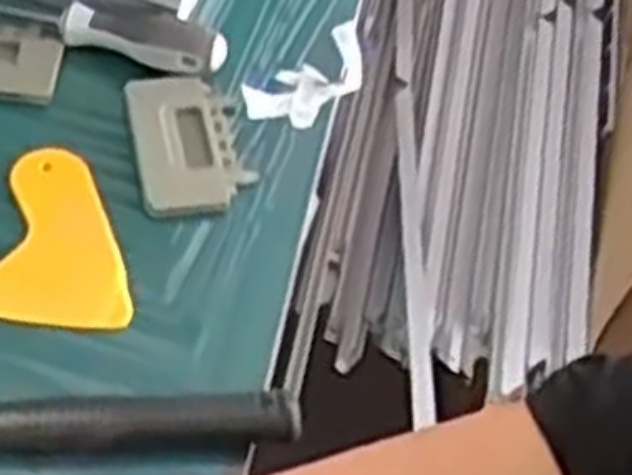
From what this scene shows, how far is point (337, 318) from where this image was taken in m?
0.825

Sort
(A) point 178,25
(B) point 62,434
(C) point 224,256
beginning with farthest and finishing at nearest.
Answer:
(C) point 224,256, (A) point 178,25, (B) point 62,434

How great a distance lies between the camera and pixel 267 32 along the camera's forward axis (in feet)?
2.935

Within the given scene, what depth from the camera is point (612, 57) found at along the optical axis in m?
0.979

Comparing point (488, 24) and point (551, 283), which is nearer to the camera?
point (551, 283)

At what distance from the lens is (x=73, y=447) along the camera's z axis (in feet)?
1.724

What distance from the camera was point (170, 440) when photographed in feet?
1.753

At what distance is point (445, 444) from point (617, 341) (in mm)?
297

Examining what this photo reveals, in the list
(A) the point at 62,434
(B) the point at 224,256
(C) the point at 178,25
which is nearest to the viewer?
(A) the point at 62,434

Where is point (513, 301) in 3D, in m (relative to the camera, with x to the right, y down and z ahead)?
(0.122, 0.039, 0.816)

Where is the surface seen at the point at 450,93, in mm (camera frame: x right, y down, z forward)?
(95, -102, 918)

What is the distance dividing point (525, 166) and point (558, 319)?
0.130 metres

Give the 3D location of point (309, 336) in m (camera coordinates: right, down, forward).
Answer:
(-0.005, 0.062, 0.821)

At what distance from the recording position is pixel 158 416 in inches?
20.90

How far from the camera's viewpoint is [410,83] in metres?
0.907

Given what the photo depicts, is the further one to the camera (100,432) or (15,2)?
(15,2)

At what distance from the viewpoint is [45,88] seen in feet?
2.123

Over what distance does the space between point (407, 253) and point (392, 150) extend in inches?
3.21

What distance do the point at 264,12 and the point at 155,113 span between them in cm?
26.6

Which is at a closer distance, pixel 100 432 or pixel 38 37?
pixel 100 432

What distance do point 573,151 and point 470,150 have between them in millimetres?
81

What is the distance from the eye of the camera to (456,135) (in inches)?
35.24

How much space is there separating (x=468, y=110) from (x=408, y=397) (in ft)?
0.782
